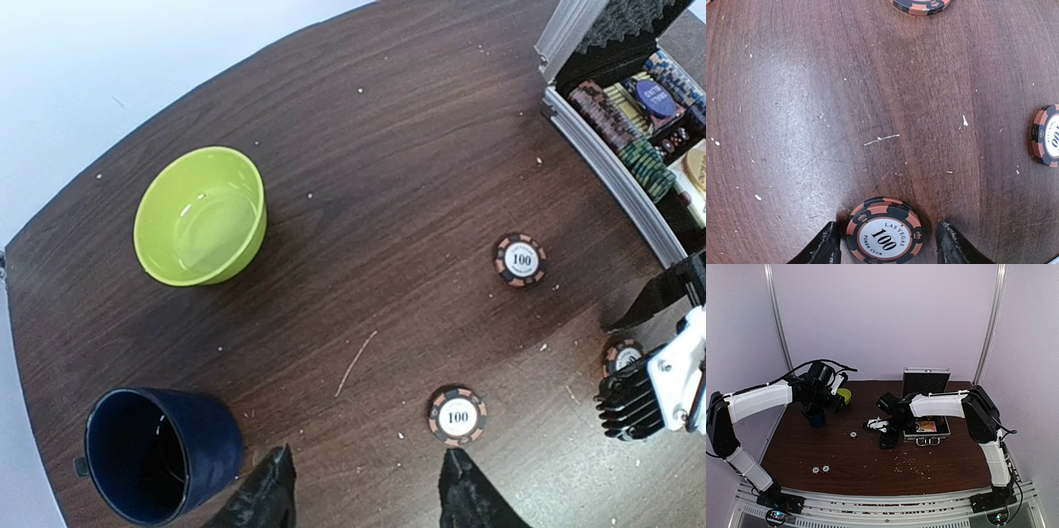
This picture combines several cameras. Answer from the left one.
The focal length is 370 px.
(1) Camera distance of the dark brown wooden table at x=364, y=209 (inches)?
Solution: 11.5 inches
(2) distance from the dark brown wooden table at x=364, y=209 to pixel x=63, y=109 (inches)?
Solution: 13.8 inches
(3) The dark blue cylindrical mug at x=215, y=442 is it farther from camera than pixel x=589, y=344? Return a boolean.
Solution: false
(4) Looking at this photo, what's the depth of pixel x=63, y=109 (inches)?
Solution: 11.2 inches
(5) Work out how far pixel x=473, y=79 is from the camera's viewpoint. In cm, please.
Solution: 32.0 centimetres
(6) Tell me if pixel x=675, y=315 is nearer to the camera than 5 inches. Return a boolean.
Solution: false
